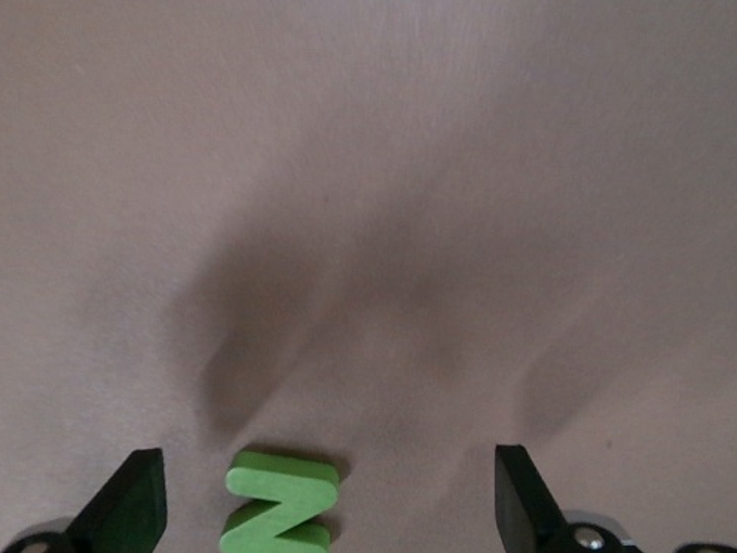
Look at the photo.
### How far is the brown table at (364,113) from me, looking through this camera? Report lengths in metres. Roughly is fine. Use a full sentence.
The depth of the brown table at (364,113) is 0.15 m.

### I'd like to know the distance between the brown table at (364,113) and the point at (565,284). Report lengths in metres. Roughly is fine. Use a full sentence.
The segment joining the brown table at (364,113) and the point at (565,284) has a length of 0.07 m.

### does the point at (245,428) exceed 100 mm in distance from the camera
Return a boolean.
true

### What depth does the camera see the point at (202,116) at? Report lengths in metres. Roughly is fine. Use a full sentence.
Measured from the camera, the point at (202,116) is 0.15 m away.

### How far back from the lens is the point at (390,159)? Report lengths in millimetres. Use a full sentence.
The distance between the lens and the point at (390,159) is 148 mm.

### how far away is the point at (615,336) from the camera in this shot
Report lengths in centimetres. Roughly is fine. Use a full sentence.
The point at (615,336) is at a depth of 16 cm.

